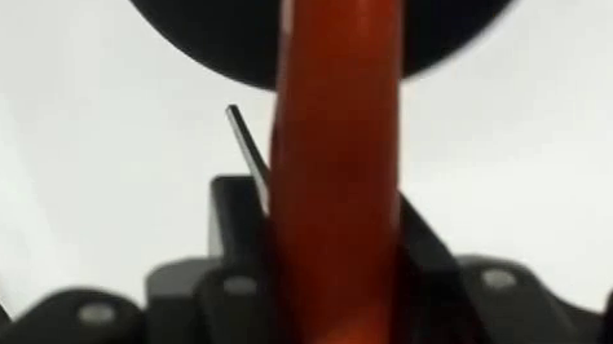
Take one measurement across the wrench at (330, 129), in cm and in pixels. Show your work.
Actual span ≈ 1.9 cm
Endpoints: (273, 129), (397, 131)
Span in the image = √((397 − 273)² + (131 − 129)²) = 124 px
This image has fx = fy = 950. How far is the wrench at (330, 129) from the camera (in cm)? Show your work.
Depth = focal length × actual span ÷ span in the image = 950 × 1.9 ÷ 124 = 14.6 cm
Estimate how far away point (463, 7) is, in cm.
37.4
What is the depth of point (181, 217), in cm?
53.7
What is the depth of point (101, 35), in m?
0.49
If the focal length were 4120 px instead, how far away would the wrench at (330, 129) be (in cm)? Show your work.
Depth = focal length × actual span ÷ span in the image = 4120 × 1.9 ÷ 124 = 63.1 cm
